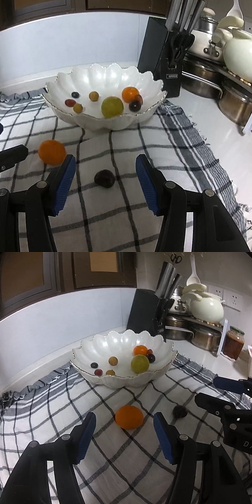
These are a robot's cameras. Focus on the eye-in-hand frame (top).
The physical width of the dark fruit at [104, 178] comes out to 2.9 centimetres.
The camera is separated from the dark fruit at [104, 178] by 18.3 centimetres.
